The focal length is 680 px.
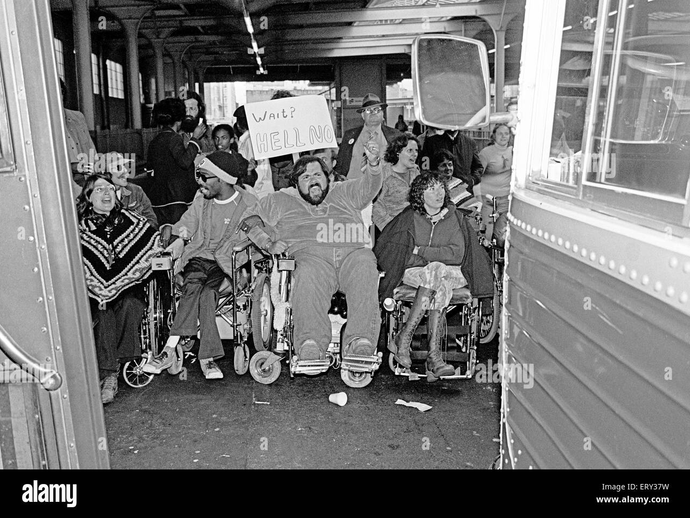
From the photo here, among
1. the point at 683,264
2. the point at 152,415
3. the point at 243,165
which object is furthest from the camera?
the point at 243,165

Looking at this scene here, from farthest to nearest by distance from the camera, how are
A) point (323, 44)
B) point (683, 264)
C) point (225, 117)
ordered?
point (225, 117) > point (323, 44) > point (683, 264)

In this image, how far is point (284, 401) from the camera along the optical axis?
4.50 m

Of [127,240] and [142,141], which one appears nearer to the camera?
[127,240]

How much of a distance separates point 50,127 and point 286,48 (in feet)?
66.0

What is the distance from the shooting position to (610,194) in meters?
1.51

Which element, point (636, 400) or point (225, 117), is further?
point (225, 117)

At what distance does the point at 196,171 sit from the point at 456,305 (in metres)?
2.17

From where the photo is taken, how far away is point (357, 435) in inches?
156

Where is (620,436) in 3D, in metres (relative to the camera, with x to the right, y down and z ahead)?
(0.54, 0.35, 1.34)

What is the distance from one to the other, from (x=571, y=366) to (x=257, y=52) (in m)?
21.0

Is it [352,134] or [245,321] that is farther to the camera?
[352,134]

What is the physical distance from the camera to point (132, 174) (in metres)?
7.53

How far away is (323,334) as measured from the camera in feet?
14.9

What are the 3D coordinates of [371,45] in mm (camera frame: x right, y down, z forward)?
(792, -6332, 20234)

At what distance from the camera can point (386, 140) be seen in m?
6.84

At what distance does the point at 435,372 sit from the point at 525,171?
275 centimetres

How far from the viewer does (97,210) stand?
4.49 m

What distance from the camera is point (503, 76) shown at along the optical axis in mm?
12763

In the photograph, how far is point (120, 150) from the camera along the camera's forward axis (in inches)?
542

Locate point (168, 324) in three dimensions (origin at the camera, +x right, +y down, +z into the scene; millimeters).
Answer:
(-1292, 477, 5001)

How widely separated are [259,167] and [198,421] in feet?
8.37

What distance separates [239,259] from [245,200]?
475 mm
